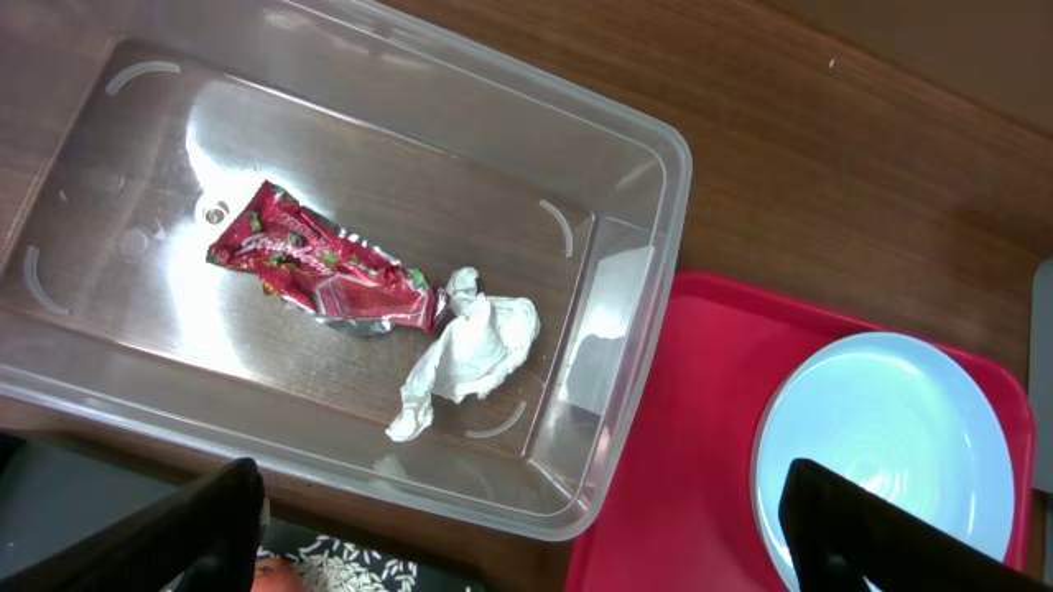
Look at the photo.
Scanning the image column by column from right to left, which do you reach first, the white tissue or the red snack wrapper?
the white tissue
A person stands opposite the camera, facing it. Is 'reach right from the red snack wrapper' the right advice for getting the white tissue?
no
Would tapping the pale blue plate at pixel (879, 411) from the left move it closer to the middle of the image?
no
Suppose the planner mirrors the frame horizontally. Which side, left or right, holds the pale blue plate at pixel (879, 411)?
left
